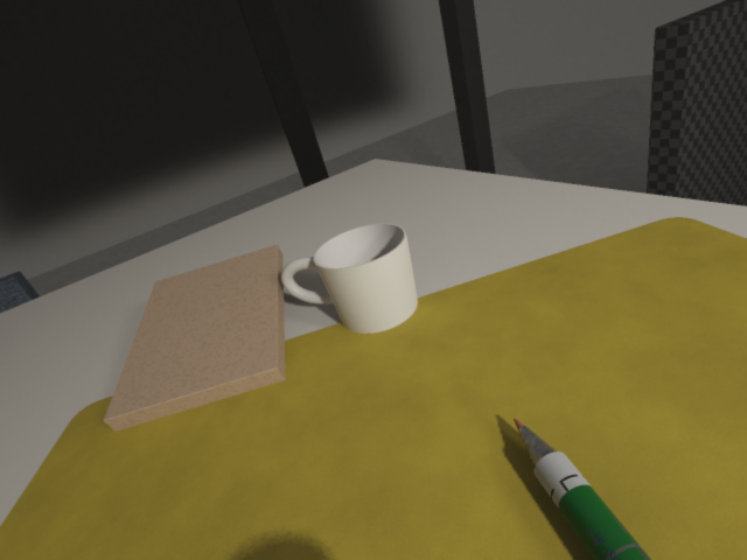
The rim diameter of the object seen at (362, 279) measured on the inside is 6.9 centimetres.
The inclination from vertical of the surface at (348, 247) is 3 deg.
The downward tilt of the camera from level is 28 deg.
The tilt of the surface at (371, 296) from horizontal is 86 deg.
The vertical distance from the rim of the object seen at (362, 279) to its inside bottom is 5.3 centimetres.
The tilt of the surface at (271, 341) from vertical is 78 deg.
